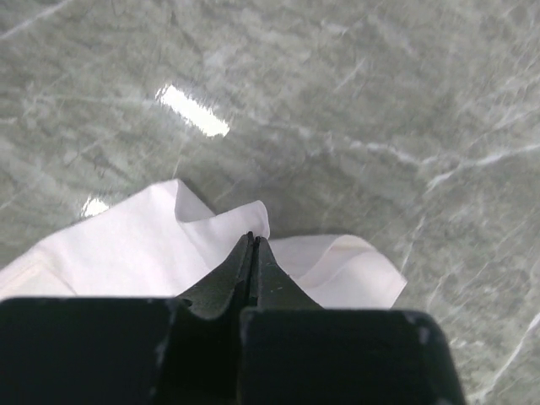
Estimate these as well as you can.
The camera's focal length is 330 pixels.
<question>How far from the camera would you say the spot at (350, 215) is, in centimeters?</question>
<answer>Roughly 22.7 cm from the viewpoint.</answer>
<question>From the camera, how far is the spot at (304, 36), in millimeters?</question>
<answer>Around 204 mm.</answer>
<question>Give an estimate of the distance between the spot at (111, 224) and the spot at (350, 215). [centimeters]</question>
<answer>Around 15.8 cm.</answer>
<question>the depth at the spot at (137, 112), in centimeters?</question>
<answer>Depth: 20.2 cm.</answer>
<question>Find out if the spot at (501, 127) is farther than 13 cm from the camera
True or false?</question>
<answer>true</answer>
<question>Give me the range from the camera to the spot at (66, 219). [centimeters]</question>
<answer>20.8 cm or so.</answer>
